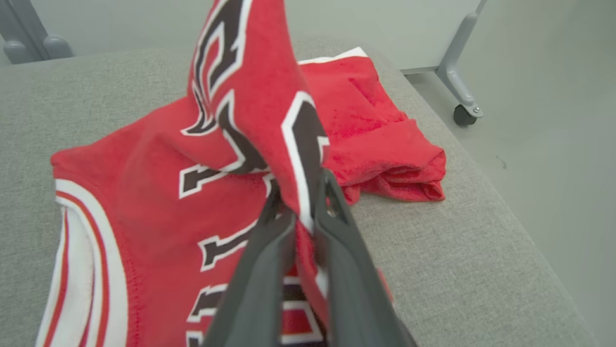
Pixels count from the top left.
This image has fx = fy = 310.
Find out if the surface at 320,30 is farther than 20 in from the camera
yes
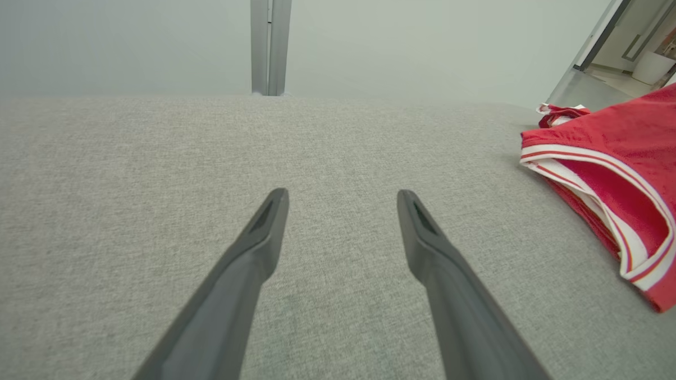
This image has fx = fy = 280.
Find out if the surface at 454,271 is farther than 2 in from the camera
yes
